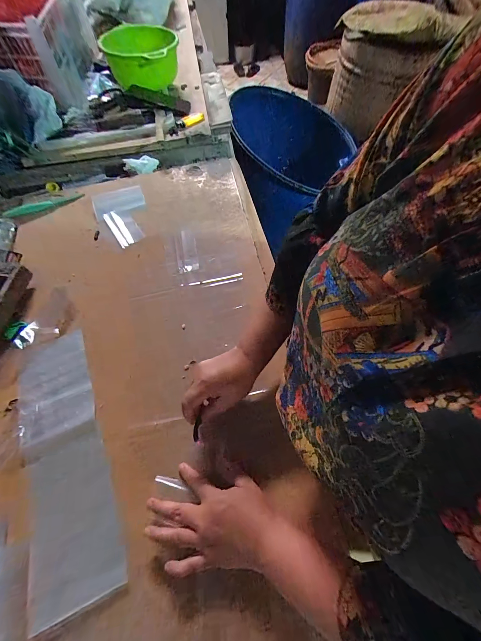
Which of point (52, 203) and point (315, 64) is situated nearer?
point (52, 203)

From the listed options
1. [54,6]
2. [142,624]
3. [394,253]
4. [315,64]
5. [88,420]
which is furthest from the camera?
[315,64]

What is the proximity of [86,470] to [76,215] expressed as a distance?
1.775ft

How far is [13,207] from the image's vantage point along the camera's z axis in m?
0.64

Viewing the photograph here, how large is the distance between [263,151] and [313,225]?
3.594 feet

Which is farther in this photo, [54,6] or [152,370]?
[54,6]

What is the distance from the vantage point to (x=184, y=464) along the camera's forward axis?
37.3cm

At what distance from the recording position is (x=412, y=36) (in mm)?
1277

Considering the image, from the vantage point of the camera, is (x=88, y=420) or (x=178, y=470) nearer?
(x=178, y=470)

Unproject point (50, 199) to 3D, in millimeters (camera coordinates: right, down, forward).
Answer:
(-446, -284, 647)

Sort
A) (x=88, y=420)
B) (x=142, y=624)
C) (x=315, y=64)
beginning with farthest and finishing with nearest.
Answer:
(x=315, y=64) → (x=88, y=420) → (x=142, y=624)

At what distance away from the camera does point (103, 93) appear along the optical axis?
74.5 cm

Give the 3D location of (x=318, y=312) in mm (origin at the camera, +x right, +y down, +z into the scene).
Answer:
(60, -6, 212)

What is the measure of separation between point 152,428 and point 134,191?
52.9 centimetres

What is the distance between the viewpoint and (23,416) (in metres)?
0.42

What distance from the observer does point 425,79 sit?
20.1cm

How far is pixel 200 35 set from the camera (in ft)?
4.03

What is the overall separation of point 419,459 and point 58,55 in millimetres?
1073

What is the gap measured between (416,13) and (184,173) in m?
1.65

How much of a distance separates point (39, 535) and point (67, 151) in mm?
798

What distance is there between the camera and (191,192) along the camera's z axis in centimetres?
64.6

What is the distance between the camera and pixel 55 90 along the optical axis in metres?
0.71

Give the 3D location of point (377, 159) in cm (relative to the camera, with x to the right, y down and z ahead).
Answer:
(11.9, -14.0, 24.1)
